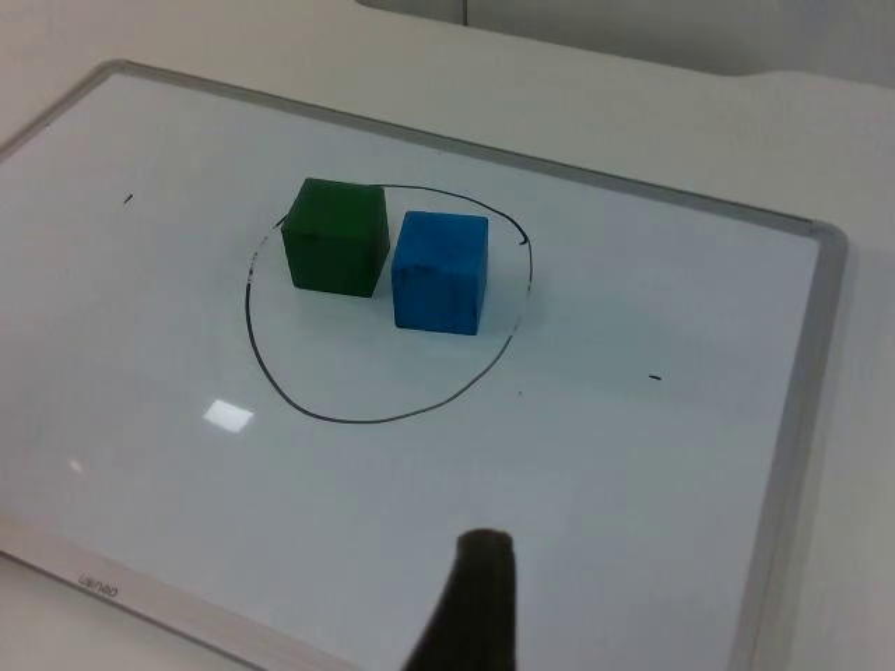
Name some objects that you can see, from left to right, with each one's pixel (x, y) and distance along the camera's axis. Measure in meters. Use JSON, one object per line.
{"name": "whiteboard", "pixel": [258, 470], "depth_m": 0.445}
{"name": "green cube", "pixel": [336, 234], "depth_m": 0.489}
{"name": "blue cube", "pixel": [439, 259], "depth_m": 0.469}

